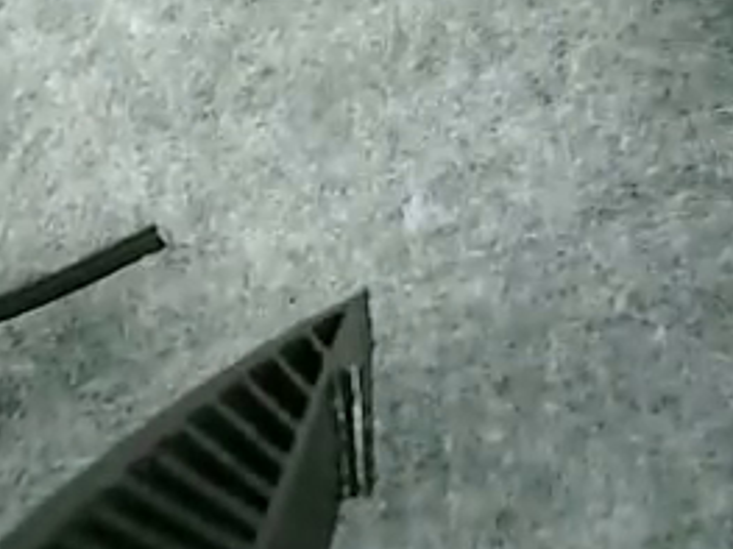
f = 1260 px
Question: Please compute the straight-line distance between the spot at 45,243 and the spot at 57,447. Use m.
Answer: Around 0.033 m, point to point.

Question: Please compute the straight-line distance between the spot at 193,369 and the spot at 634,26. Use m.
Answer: Around 0.087 m, point to point.

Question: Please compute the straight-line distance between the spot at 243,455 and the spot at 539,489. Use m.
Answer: Around 0.080 m, point to point.

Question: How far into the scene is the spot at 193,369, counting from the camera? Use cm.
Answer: Approximately 20.0 cm.

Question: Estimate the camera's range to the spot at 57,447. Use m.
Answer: I'd say 0.203 m.

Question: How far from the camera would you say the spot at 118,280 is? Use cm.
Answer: 20.8 cm from the camera.

